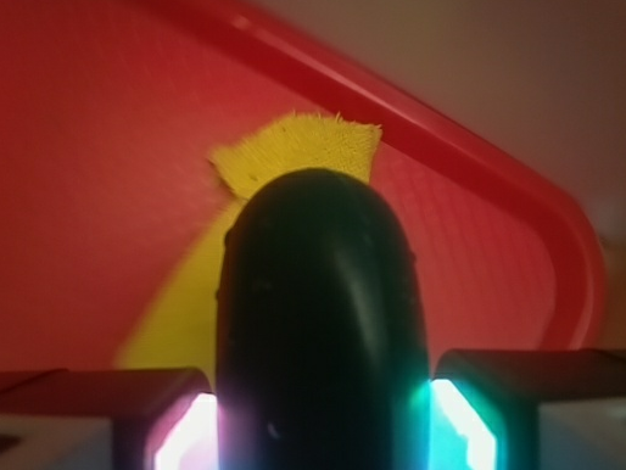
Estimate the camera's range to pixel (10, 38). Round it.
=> 0.16 meters.
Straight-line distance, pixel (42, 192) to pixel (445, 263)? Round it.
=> 0.18 meters.
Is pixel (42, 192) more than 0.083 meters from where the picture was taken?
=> Yes.
